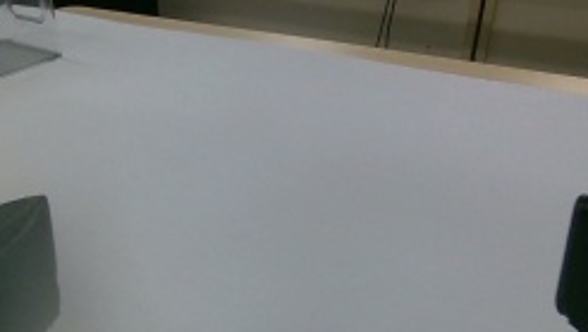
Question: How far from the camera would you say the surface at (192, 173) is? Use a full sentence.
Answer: The surface at (192, 173) has a depth from the camera of 294 millimetres.

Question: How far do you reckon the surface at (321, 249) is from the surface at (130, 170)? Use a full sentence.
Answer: A string stretched from the surface at (321, 249) to the surface at (130, 170) would measure 127 millimetres.

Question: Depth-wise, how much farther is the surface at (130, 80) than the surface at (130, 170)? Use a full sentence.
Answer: Relative to the surface at (130, 170), the surface at (130, 80) is further back by 126 millimetres.

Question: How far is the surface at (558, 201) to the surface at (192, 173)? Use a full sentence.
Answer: A straight line from the surface at (558, 201) to the surface at (192, 173) would be 193 millimetres long.

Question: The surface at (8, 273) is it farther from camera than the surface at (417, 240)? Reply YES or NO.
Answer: NO.

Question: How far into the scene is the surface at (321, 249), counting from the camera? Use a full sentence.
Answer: The depth of the surface at (321, 249) is 236 millimetres.

